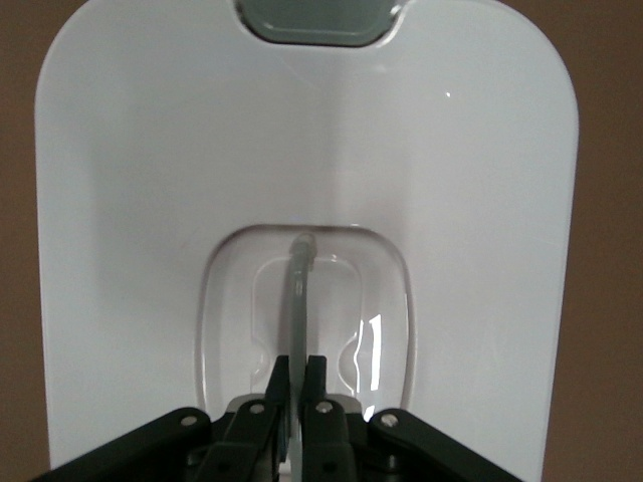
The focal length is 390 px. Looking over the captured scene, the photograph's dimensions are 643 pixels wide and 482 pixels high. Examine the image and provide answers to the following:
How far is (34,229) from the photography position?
16.7cm

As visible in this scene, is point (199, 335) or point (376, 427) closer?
point (376, 427)

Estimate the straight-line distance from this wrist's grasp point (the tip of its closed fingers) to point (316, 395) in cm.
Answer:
3.9

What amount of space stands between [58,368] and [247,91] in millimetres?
149

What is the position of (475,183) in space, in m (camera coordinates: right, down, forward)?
(0.066, -0.027, 0.170)

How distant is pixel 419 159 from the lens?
168 mm

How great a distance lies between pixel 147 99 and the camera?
0.517 feet

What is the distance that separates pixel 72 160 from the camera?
16.2 cm

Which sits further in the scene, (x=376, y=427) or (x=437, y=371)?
(x=437, y=371)

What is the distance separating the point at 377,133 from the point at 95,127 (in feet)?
0.384

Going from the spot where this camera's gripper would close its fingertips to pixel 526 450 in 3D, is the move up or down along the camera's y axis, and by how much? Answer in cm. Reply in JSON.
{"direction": "down", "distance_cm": 4.1}

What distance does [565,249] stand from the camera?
17.8 centimetres

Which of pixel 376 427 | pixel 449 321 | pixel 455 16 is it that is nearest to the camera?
pixel 376 427

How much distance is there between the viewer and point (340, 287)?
0.597 feet

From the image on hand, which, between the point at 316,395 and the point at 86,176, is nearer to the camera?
the point at 316,395

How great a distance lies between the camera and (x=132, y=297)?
0.569 ft

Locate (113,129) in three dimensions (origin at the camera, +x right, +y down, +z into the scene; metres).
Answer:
(-0.087, -0.048, 0.160)

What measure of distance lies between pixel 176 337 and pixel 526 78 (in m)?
0.192

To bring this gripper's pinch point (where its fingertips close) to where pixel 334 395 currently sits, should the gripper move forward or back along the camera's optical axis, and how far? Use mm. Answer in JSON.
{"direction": "back", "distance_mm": 29}

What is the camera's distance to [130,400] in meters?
0.178

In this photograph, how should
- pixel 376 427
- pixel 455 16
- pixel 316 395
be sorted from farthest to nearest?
1. pixel 455 16
2. pixel 316 395
3. pixel 376 427

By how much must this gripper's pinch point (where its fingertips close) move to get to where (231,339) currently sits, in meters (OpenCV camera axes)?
(-0.034, -0.018, 0.020)

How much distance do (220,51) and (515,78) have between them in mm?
123

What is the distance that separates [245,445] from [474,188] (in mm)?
136

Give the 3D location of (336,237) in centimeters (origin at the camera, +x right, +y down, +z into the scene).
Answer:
(0.5, -0.4, 17.8)

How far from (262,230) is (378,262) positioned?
55 millimetres

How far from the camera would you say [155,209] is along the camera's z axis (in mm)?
168
